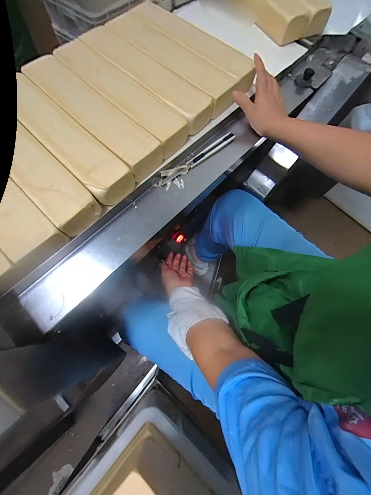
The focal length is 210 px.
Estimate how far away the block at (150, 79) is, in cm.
46.5
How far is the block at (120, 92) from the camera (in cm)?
45.2
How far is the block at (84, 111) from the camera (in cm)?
42.6
